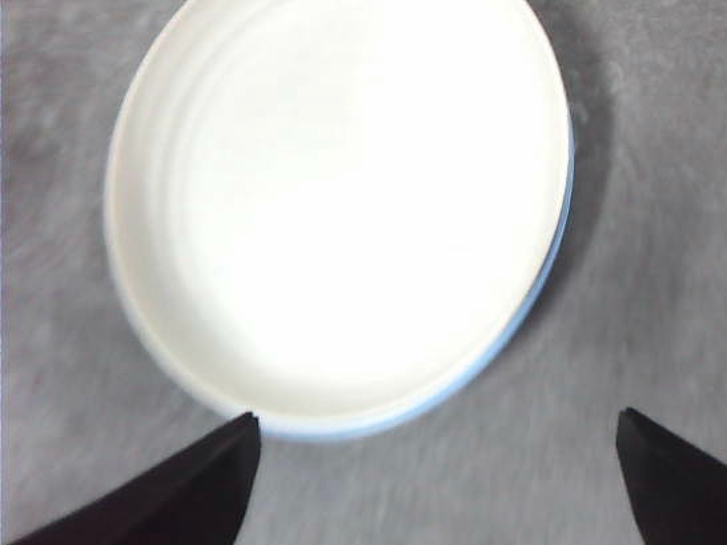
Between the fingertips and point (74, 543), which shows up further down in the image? Point (74, 543) is further down in the image.
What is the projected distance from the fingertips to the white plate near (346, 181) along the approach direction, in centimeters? 16.2 cm.
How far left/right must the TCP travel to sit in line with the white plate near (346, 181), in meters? Close to 0.041 m left.
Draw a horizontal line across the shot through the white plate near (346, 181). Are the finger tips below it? Yes.
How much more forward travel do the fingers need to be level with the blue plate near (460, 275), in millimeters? Roughly 124 mm ahead of the tips.
